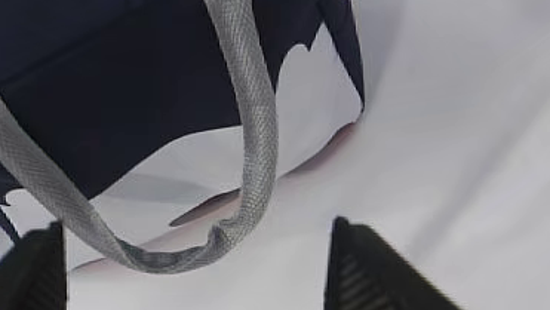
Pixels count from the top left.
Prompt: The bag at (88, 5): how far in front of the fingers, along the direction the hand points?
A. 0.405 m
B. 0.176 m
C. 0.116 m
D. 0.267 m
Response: B. 0.176 m

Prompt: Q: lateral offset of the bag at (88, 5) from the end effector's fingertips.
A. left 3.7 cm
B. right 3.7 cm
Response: A. left 3.7 cm

